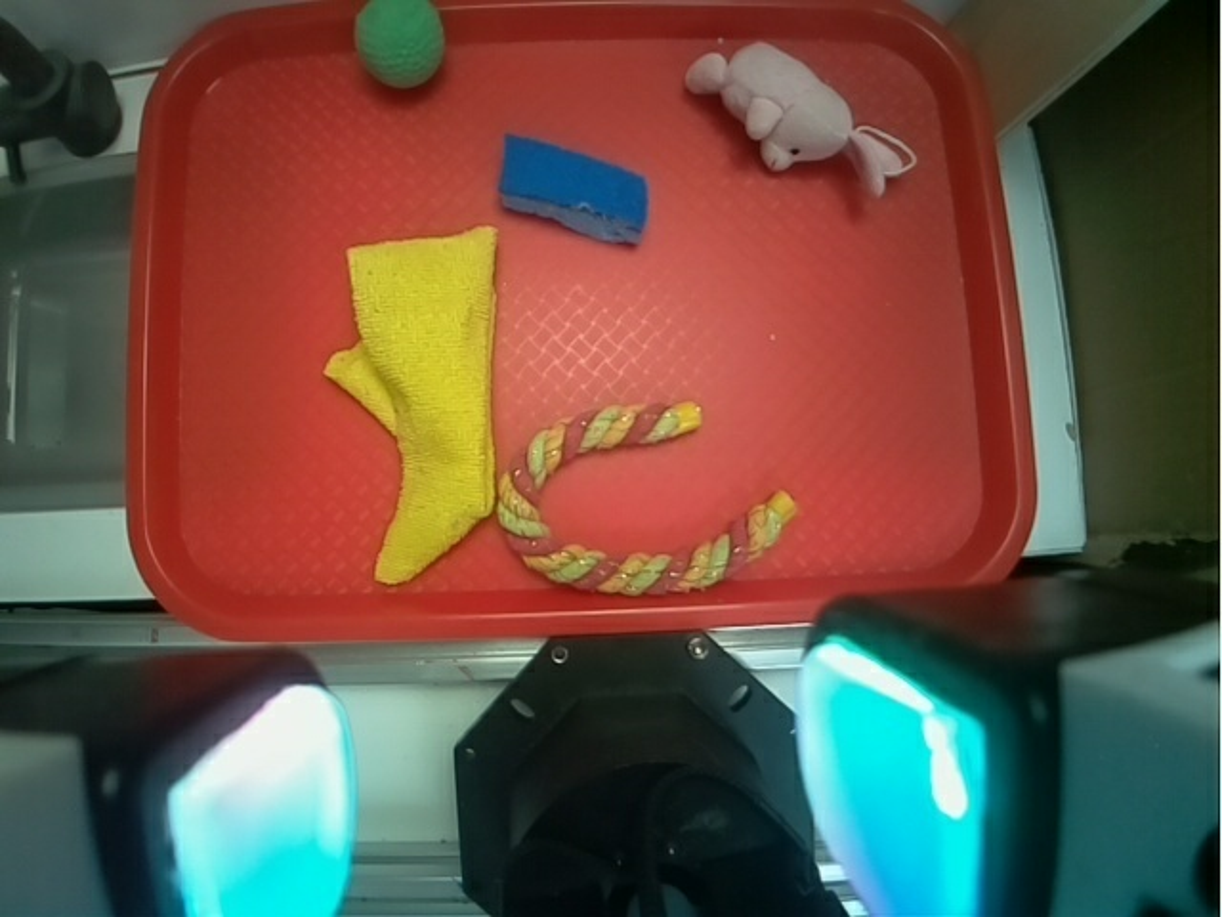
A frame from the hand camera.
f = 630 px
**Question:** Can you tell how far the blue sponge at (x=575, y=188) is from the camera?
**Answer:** It's roughly 27.9cm from the lens.

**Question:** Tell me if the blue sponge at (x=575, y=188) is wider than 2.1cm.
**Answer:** yes

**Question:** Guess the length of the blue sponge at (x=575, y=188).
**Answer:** It comes to about 6.9cm.

